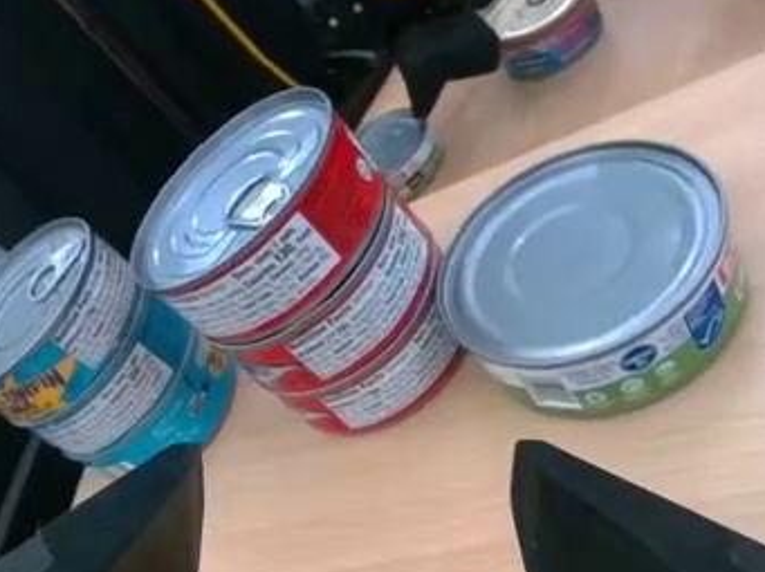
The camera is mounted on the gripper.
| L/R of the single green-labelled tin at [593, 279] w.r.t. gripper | right |
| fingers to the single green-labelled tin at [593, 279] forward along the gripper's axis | 10.8 centimetres |
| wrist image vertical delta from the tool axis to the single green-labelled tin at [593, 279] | 0.4 centimetres up |
